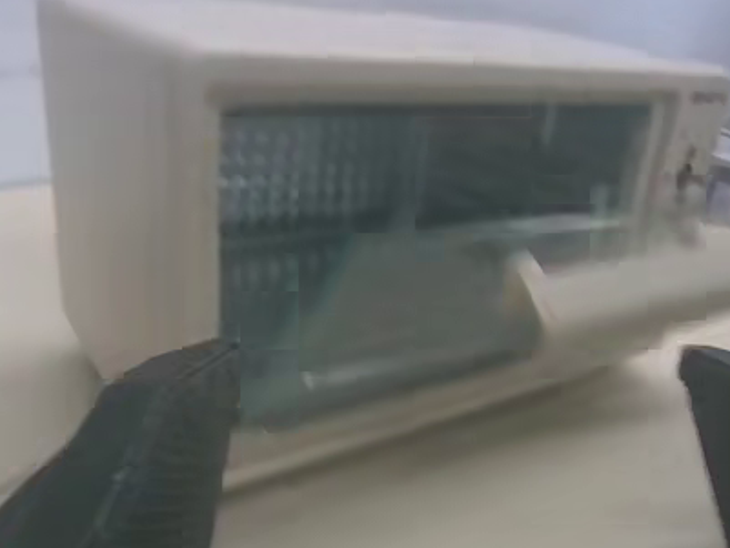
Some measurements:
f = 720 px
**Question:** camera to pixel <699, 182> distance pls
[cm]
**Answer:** Roughly 37.2 centimetres

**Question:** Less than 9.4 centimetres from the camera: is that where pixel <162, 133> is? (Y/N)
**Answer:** N

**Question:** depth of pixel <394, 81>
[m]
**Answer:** Roughly 0.243 metres

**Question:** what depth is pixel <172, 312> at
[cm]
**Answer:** Roughly 23.1 centimetres

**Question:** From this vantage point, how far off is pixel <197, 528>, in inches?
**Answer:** Roughly 3.2 inches

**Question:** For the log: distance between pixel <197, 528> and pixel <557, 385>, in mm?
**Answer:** Roughly 346 millimetres

